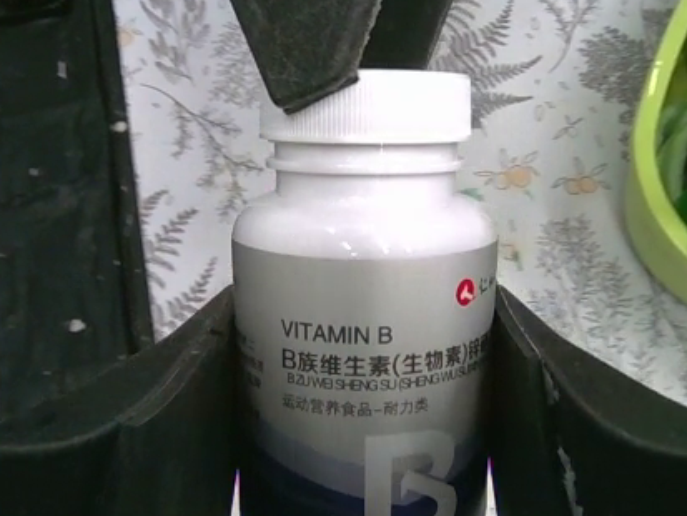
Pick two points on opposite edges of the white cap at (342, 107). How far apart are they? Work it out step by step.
Actual size ≈ 3.6 cm
Edge pixels: (263, 107), (469, 107)
Size in pixels = 469 - 263 = 206 px
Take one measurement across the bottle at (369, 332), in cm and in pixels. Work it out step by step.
Actual size ≈ 4.5 cm
Edge pixels: (237, 332), (488, 332)
Size in pixels = 488 - 237 = 251 px
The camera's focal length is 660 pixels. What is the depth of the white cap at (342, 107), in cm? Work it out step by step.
Distance from the camera = focal length · actual size / size in pixels = 660 · 3.6 / 206 = 11.5 cm
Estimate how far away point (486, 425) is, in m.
0.121
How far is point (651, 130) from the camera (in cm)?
26.6
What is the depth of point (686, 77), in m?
0.313
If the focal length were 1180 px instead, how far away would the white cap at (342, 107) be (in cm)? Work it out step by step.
Distance from the camera = focal length · actual size / size in pixels = 1180 · 3.6 / 206 = 20.6 cm
